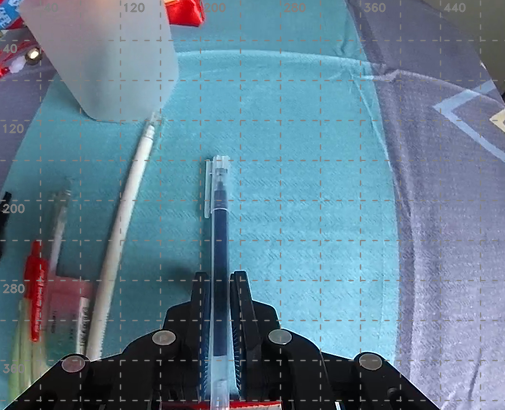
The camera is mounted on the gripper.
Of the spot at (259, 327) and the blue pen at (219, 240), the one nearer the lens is the spot at (259, 327).
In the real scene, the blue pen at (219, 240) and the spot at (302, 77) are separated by 12.3 cm, point to point.
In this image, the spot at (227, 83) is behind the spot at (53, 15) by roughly 9.5 cm.
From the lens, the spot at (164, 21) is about 13.8 cm away.
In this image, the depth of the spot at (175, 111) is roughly 17.2 cm.
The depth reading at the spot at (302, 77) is 18.4 cm.
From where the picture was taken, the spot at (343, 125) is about 16.9 cm away.
